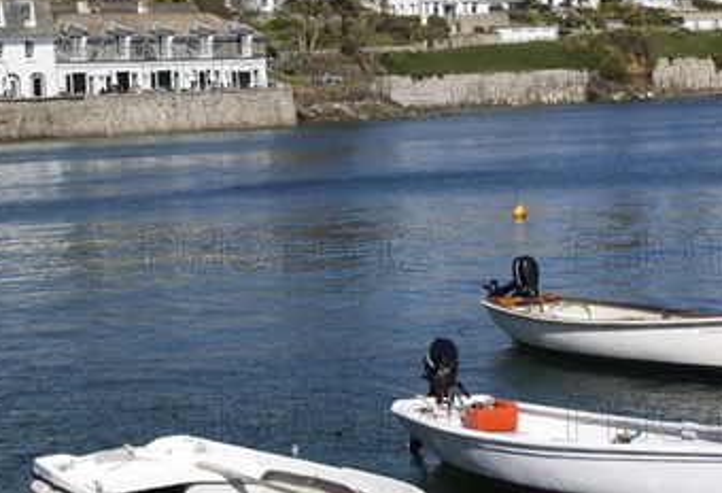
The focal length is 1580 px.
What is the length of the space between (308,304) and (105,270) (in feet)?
29.1

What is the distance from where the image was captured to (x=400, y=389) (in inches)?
1053

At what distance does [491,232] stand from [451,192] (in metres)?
12.9

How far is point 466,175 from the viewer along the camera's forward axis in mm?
68614

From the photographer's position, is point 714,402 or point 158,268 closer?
point 714,402

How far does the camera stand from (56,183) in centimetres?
6835

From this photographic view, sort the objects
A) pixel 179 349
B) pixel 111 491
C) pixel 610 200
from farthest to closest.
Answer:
pixel 610 200, pixel 179 349, pixel 111 491

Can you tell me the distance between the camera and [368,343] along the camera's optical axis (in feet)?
102

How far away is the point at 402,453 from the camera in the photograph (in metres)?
22.7

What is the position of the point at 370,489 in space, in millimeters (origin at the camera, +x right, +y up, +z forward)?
(102, -2582, 16714)

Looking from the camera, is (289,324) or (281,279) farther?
(281,279)

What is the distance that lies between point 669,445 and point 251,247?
2908 centimetres

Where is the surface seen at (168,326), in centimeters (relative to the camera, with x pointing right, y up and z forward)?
(-412, -170, 3381)

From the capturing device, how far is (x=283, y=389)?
27065 millimetres

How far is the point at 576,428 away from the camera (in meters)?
20.7

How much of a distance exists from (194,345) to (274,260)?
12723 millimetres

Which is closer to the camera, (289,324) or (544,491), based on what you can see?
(544,491)

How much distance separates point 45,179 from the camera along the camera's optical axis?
7049 cm

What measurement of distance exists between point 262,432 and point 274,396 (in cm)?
242

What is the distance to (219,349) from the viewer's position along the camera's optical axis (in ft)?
101

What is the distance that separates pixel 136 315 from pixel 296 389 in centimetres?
925

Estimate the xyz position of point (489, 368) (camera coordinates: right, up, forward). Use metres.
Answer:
(2.38, -2.27, 29.30)

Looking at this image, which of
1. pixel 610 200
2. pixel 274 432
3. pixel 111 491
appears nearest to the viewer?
pixel 111 491
